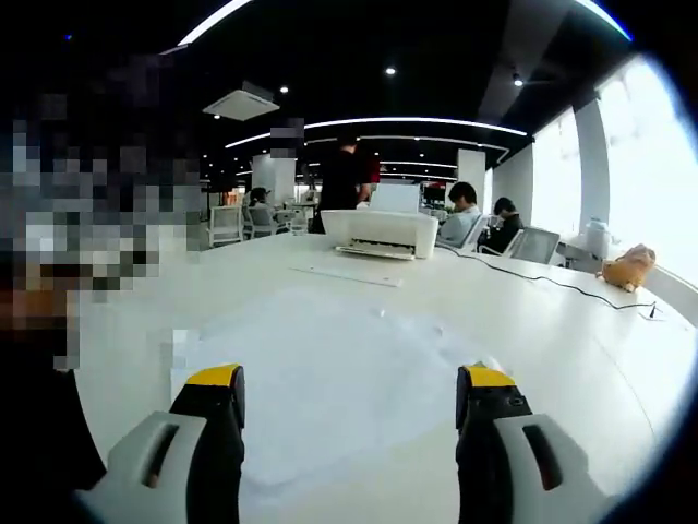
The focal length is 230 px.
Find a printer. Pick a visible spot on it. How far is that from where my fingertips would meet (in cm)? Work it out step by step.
Where the fingertips would meet: at (369, 359), depth ≈ 12.8 cm
Printer: at (364, 231), depth ≈ 82.7 cm
Forward = object depth − fingertip depth = 82.7 − 12.8 = 69.9 cm
Right of the fingertips ≈ 4.2 cm
Down from the fingertips ≈ -17.7 cm
Straight-line distance = √(forward² + right² + down²) = √(69.9² + 4.2² + (-17.7)²) = 72.2 cm
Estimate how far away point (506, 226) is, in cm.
203.9
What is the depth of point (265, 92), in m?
2.438
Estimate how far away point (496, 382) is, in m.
0.076
